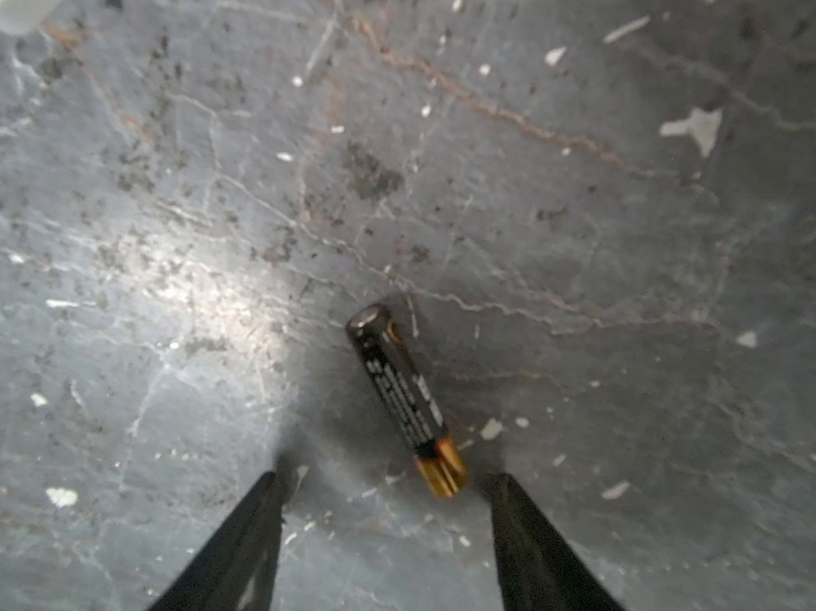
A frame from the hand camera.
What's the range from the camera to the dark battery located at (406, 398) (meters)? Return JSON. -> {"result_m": 0.085}
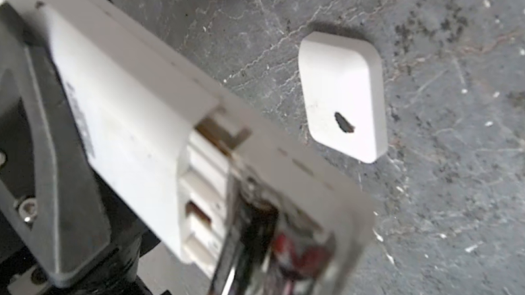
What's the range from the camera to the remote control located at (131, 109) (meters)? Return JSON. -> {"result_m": 0.094}
